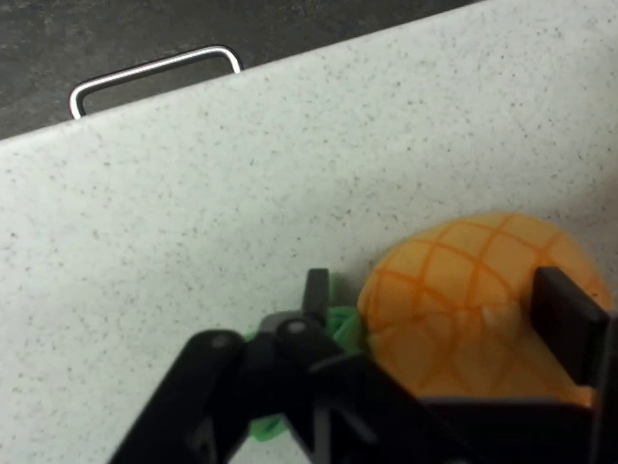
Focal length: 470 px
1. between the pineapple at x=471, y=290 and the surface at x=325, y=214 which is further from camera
the surface at x=325, y=214
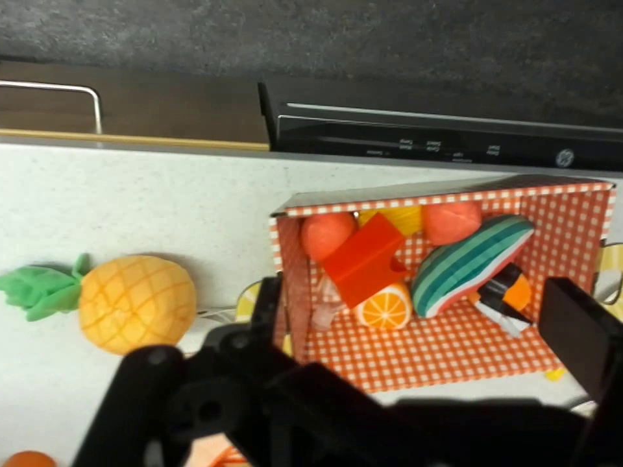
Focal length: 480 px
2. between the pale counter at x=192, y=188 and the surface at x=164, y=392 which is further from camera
the pale counter at x=192, y=188
